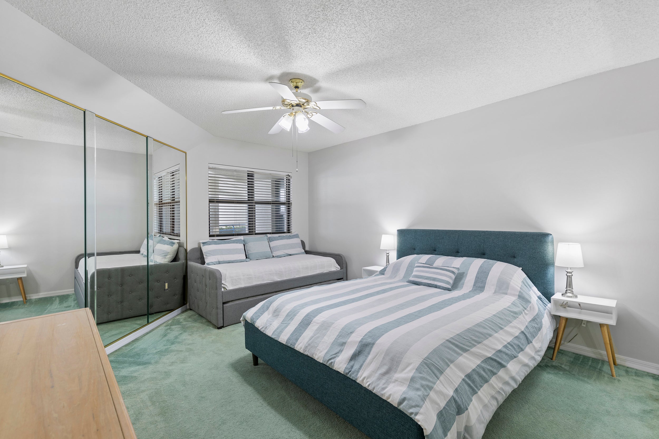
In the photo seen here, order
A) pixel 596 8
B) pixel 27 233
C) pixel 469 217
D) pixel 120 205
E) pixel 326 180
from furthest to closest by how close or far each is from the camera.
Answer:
pixel 326 180 > pixel 469 217 > pixel 120 205 > pixel 27 233 > pixel 596 8

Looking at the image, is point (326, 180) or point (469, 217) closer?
point (469, 217)

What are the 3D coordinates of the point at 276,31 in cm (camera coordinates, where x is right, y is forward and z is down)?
(-34, 192, -119)

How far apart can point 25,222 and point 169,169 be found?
1.86 meters

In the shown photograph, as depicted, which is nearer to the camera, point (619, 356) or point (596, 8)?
point (596, 8)

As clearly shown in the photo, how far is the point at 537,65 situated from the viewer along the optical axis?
244 centimetres

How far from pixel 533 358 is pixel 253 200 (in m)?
4.13

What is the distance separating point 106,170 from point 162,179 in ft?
2.91

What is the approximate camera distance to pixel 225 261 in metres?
4.09

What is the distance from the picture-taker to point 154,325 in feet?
11.2

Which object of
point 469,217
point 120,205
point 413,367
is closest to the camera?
point 413,367

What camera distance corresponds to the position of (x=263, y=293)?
3.78m

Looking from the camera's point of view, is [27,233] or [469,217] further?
[469,217]

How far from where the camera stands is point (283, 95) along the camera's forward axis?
2.32m

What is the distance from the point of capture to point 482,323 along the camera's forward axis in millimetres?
1957

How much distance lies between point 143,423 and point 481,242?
3.26m

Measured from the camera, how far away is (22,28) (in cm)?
177

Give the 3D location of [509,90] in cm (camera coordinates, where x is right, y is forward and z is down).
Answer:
(172, 290, -124)

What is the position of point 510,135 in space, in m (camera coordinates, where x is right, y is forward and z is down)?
(1.87, 3.13, -0.86)

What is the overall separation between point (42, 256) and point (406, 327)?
103 inches

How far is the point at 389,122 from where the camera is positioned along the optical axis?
3834 millimetres

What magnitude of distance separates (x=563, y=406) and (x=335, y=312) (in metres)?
1.60

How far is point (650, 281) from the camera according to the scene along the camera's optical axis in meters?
2.42
